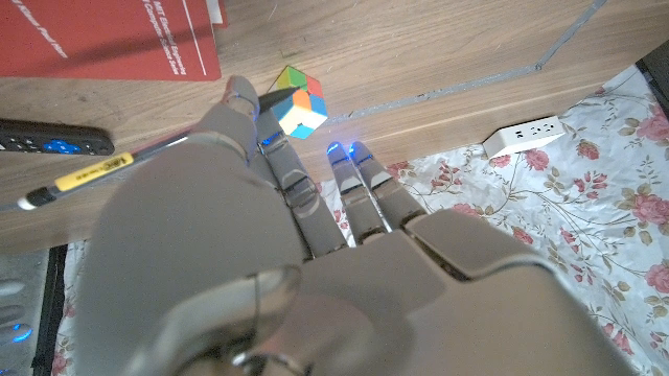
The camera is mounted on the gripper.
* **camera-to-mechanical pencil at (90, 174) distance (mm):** 117
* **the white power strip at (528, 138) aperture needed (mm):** 59
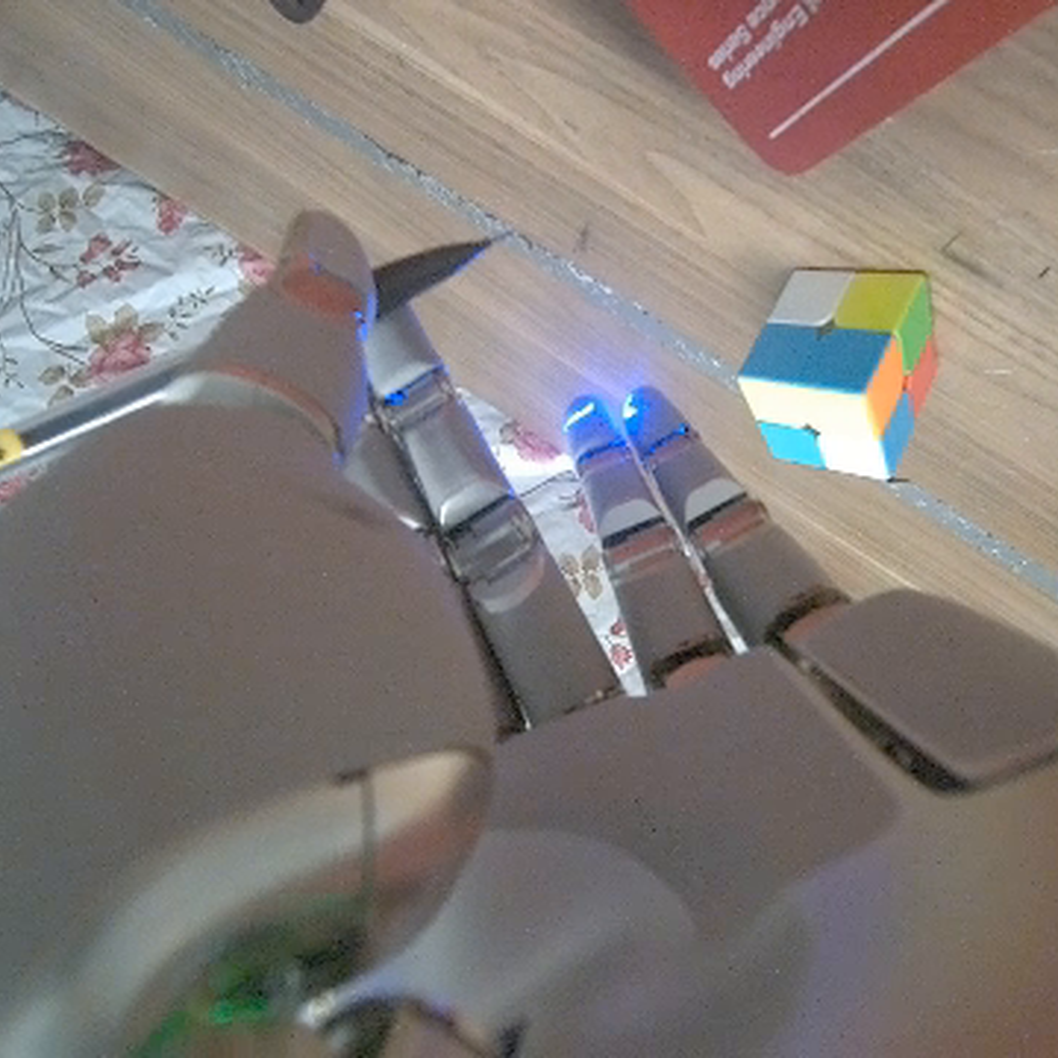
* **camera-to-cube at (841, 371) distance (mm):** 223
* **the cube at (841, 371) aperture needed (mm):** 66
